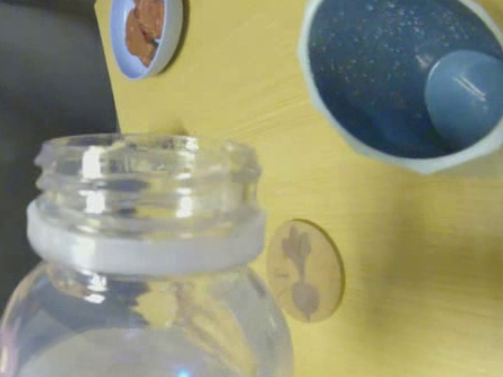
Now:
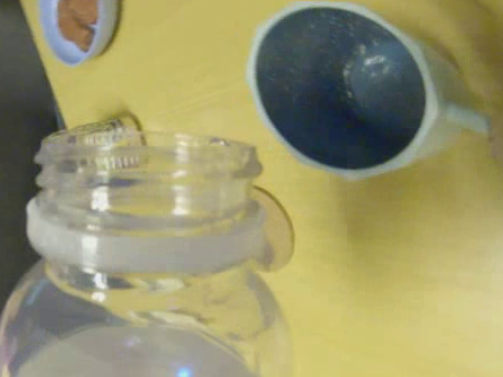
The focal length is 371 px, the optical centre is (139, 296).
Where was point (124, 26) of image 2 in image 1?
[188, 43]
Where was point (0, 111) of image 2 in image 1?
[63, 123]
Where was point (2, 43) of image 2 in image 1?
[75, 56]
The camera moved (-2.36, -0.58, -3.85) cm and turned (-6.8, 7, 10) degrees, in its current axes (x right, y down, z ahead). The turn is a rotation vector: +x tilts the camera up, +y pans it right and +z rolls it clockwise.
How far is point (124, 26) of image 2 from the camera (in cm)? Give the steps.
In image 1: (188, 43)
Lens distortion: too large to triangulate
Estimated depth ≈ 31.4 cm
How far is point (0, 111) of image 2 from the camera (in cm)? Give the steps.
In image 1: (63, 123)
Lens distortion: too large to triangulate
Estimated depth ≈ 63.2 cm
